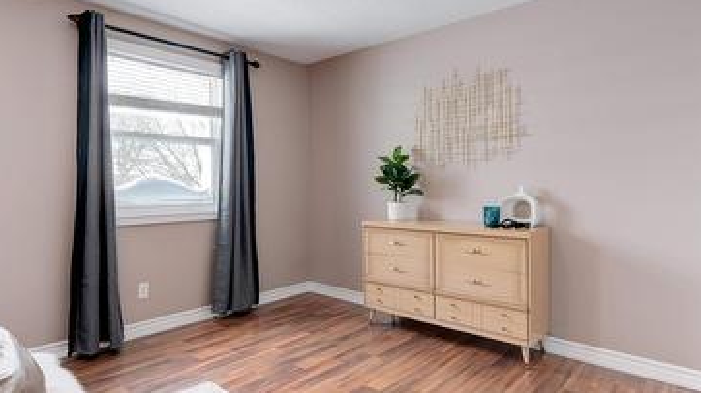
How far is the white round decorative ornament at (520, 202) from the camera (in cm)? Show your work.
Edge pixels: (521, 186), (521, 224)
Real size ≈ 27.5 cm
Apparent size = 224 − 186 = 38 px
Focal length ≈ 420 px
Distance = focal length × real size / apparent size = 420 × 27.5 / 38 = 303.9 cm
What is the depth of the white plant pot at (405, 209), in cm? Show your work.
Edge pixels: (386, 211), (419, 211)
Real size ≈ 27.1 cm
Apparent size = 419 − 386 = 33 px
Distance = focal length × real size / apparent size = 420 × 27.1 / 33 = 344.9 cm
